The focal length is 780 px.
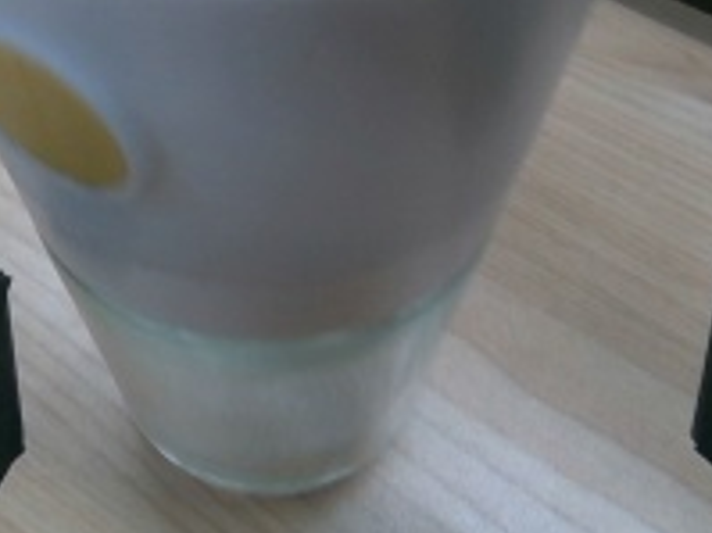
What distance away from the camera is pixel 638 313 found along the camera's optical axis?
7.10 inches

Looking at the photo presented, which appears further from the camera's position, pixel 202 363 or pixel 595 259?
pixel 595 259

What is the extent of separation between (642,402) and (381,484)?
5.9 cm

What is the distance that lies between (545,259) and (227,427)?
9.8 cm

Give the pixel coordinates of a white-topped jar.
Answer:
(266, 126)

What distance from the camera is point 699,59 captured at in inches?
8.72

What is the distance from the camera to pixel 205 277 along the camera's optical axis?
74 millimetres

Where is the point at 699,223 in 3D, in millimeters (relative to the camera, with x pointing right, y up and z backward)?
(82, 10, -194)

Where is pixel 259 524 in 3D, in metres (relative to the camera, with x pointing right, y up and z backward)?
(-0.019, -0.050, -0.150)

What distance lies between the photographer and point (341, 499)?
0.154 m

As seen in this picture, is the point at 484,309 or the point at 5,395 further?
the point at 484,309

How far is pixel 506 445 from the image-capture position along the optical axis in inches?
6.40

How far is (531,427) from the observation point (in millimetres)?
165

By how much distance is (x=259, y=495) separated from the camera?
15.2cm

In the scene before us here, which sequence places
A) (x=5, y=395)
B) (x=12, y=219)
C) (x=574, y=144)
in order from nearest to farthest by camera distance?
(x=5, y=395)
(x=12, y=219)
(x=574, y=144)

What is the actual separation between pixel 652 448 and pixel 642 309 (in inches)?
1.27

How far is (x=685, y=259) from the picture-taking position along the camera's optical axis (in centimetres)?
18.9
